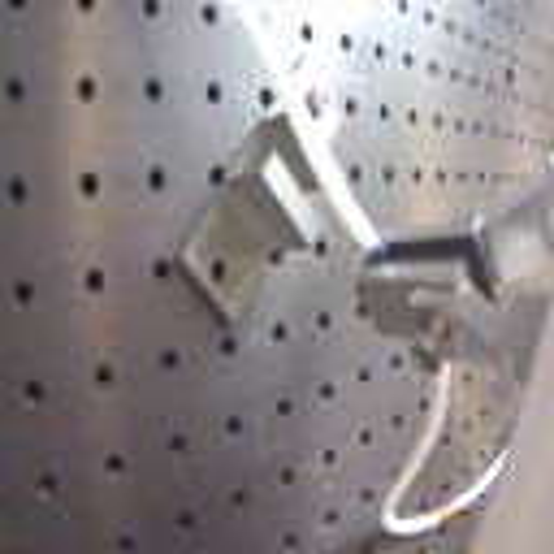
(1) If I'm looking through this camera, how far away is the spot at pixel (x=97, y=127)?
Solution: 142 mm.
(2) What distance separates the spot at pixel (x=62, y=244) from the camera?
Solution: 137 mm.
(3) What is the depth value of the fixture seen at (x=244, y=218)?
Solution: 173 mm.
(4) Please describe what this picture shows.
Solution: The picture shows a metal surface with rows of round holes, an angular grey metal bracket mounted on it, and a white cable passing by a grey device on the right.
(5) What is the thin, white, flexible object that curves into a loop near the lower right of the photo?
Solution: It is a cable.
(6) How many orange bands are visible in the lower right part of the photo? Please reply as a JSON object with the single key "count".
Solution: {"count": 1}
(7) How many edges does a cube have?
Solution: Twelve edges
